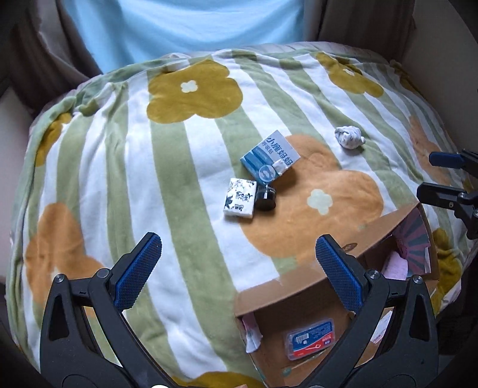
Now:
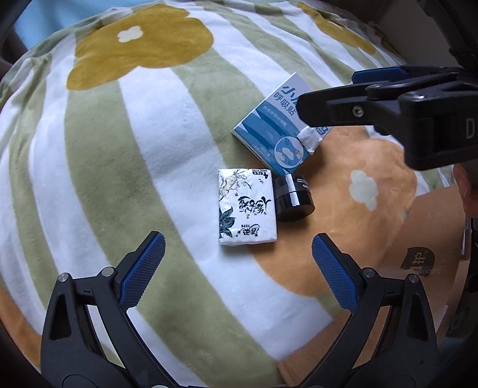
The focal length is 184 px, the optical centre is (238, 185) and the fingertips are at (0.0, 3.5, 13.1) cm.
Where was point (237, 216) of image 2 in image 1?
[233, 200]
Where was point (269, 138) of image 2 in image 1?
[256, 165]
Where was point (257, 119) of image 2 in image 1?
[251, 155]
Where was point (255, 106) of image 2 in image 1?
[251, 148]
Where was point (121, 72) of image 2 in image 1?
[184, 116]
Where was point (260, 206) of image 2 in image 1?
[246, 197]
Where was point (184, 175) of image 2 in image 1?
[214, 179]
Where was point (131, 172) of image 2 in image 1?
[187, 173]
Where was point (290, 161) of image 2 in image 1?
[267, 177]
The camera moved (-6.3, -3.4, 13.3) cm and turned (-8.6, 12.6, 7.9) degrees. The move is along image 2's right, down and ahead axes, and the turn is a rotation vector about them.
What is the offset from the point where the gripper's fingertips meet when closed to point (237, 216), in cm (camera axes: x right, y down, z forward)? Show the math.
Match in image 1: (233, 200)
Lens distortion: small
With the camera's turn undone = (233, 200) rotated by (8.6, -12.6, -7.9) degrees = (192, 176)
Shift in x = 192 - 237 = -45 px
Pixels from centre = 192 - 238 = -46 px
Depth = (focal length * move right - pixels from centre * move ahead) / shift = (184 * (-6.3) - (-46) * 13.3) / (-45) = (-1159.2 - (-611.8)) / (-45) = -547.4 / (-45) = 12.2 cm
Right of the camera = (x - centre x) * depth / focal length = (237 - 238) * 12.2 / 184 = -0.1 cm
Down from the camera = (y - centre y) * depth / focal length = (216 - 185) * 12.2 / 184 = 2.1 cm
From the fingertips = (right, down, depth) - fingertips = (-0.1, 2.1, 12.2) - (0.0, 3.5, 13.1) = (-0.1, -1.4, -0.9) cm
Between the fingers? maybe
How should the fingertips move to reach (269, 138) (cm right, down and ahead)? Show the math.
Match in image 1: (256, 165)
Lens distortion: small
With the camera's turn undone = (256, 165) rotated by (8.6, -12.6, -7.9) degrees = (210, 137)
Shift in x = 210 - 269 = -59 px
Pixels from centre = 210 - 238 = -28 px
Depth = (focal length * move right - pixels from centre * move ahead) / shift = (184 * (-6.3) - (-28) * 13.3) / (-59) = (-1159.2 - (-372.4)) / (-59) = -786.8 / (-59) = 13.3 cm
Right of the camera ~ 2.3 cm
Down from the camera ~ -3.6 cm
From the fingertips = (right, down, depth) - fingertips = (2.3, -3.6, 13.3) - (0.0, 3.5, 13.1) = (2.3, -7.1, 0.2) cm
Between the fingers? no
